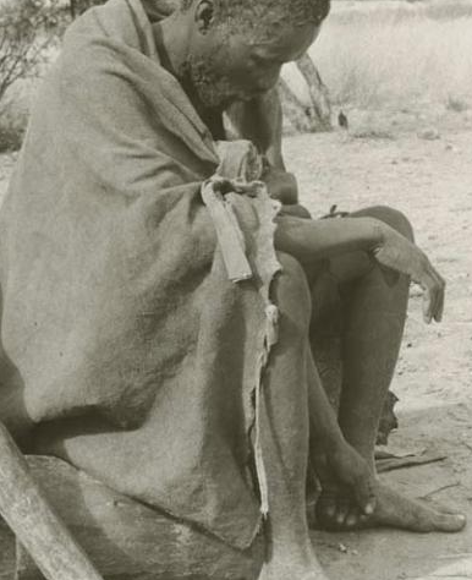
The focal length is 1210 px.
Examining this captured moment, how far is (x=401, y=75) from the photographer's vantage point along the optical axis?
9.72 m

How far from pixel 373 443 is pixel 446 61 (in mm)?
6750

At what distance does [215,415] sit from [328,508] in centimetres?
71

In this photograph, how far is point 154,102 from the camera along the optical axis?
298 centimetres

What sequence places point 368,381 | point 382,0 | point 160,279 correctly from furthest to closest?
1. point 382,0
2. point 368,381
3. point 160,279

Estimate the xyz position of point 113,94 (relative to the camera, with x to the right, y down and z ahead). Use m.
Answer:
(-0.30, -0.47, 2.92)

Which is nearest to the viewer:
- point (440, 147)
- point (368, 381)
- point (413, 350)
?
point (368, 381)

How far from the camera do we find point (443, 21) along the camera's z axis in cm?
1008

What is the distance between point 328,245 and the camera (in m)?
3.01

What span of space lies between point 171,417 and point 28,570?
495 millimetres

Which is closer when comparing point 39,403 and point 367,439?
point 39,403

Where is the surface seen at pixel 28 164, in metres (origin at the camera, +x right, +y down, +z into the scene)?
(-0.53, -0.32, 3.11)

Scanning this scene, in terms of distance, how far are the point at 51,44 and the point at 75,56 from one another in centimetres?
691

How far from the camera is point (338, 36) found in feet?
33.4

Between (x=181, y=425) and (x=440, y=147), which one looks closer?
(x=181, y=425)

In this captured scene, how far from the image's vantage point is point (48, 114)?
9.97ft

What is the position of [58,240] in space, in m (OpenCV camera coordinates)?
(-0.44, -0.12, 3.02)

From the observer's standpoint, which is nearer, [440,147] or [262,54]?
[262,54]

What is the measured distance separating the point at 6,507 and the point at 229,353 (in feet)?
2.02

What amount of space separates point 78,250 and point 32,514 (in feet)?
2.10

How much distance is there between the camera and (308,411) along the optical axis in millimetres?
3084

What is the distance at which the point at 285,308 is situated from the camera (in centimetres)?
280

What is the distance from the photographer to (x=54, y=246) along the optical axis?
3026 mm
